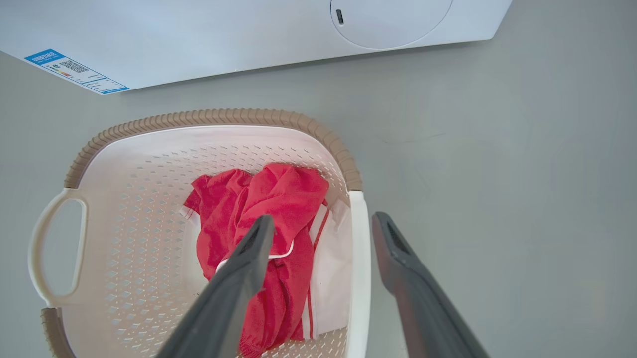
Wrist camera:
For this image, determine the depth of the spot at (592, 276).
=> Around 10.4 inches.
Tell me the distance between the spot at (582, 213) and the spot at (476, 26).
=> 9.7 inches or so.
Depth to the spot at (595, 194), please.
=> Maybe 10.6 inches.
the depth at the spot at (476, 26)?
=> 10.5 inches.
Straight-line distance, the spot at (594, 205) to the spot at (583, 100)?
=> Best guess: 4.9 inches.
How much distance separates the camera from the spot at (573, 158)?
=> Looks like 10.8 inches.
What is the distance between the camera and the spot at (594, 205)?
=> Roughly 10.6 inches from the viewpoint.
How far is the spot at (582, 213) from where the picture was taken?
=> The camera is 10.7 inches from the spot at (582, 213).
